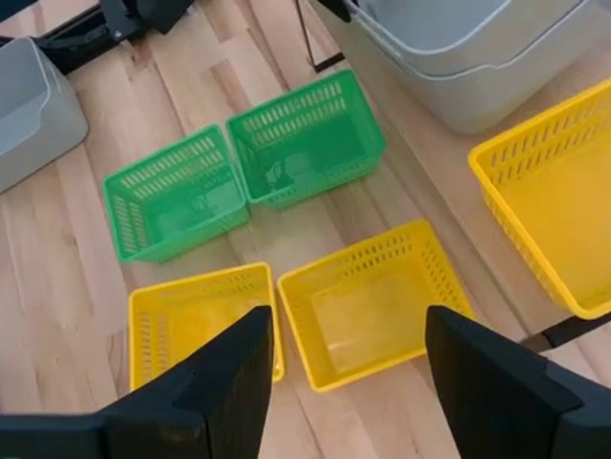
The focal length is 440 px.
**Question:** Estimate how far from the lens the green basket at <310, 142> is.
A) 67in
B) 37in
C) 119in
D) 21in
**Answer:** D

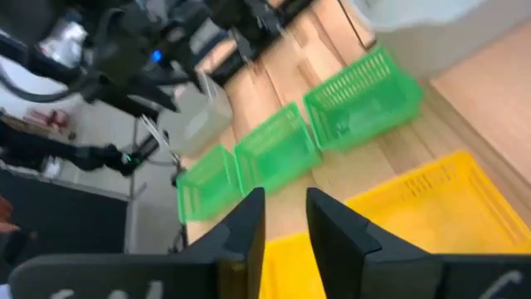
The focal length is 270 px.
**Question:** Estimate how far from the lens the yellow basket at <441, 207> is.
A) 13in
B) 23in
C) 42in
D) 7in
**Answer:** A

